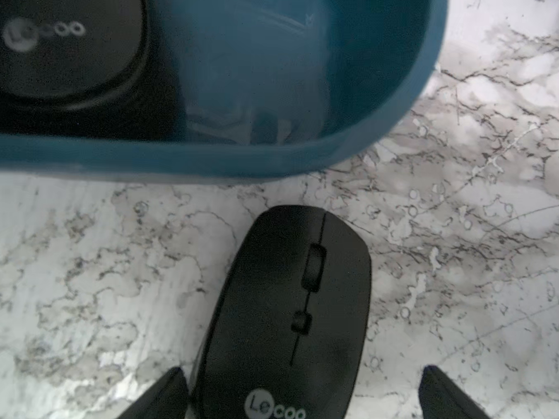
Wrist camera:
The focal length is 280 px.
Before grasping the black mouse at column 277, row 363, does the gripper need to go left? yes
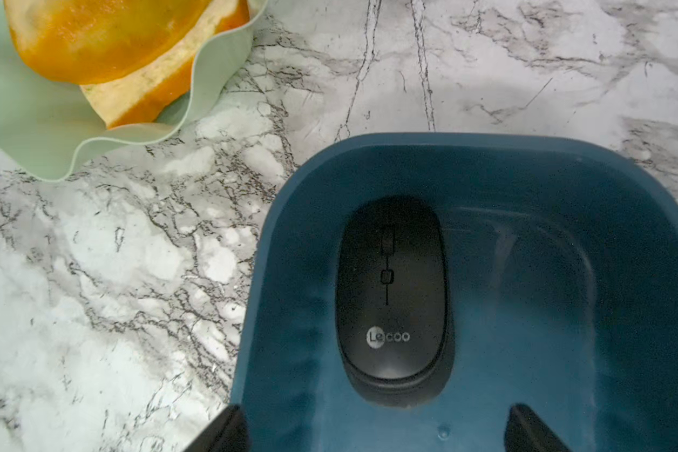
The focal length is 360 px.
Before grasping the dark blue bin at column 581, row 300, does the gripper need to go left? no
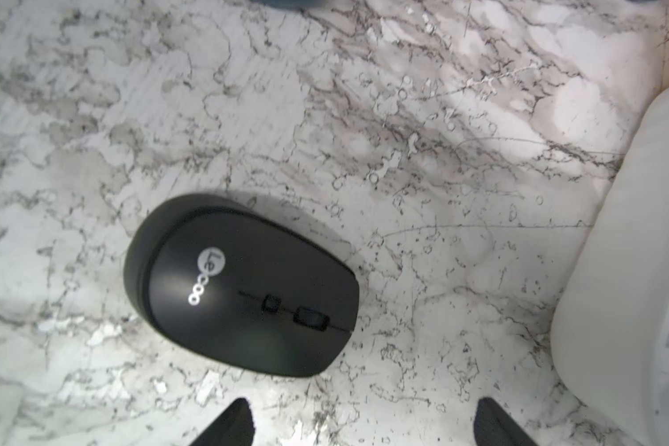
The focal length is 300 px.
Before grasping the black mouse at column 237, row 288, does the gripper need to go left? yes
